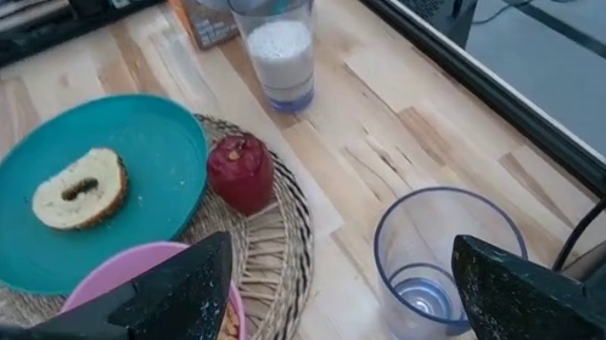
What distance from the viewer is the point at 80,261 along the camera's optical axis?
15.55 inches

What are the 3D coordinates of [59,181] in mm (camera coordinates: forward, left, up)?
(438, 271, -13)

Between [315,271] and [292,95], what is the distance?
0.214 m

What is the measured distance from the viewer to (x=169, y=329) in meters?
0.068

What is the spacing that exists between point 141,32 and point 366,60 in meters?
0.374

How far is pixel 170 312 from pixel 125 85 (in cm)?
57.6

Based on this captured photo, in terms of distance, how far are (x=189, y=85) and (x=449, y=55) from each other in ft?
1.161

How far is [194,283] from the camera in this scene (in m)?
0.078

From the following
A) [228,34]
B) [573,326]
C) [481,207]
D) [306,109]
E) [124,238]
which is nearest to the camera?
[573,326]

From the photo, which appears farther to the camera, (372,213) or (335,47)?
(335,47)

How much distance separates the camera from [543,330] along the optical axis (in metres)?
0.069

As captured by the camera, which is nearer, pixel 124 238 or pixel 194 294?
pixel 194 294

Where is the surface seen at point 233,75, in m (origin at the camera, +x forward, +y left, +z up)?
(0.559, 0.098, 0.132)

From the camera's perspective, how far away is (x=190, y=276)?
7.7 cm

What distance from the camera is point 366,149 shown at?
45.7cm

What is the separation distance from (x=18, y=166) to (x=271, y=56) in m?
0.324

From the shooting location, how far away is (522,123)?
1.436ft

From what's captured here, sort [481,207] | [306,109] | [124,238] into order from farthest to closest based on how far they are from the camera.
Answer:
[306,109]
[124,238]
[481,207]

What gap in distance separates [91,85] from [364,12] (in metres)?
0.424

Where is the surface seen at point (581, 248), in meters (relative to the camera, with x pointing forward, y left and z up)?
(0.358, -0.261, -0.074)

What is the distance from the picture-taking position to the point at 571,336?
0.063 meters

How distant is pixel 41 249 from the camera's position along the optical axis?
0.409 metres
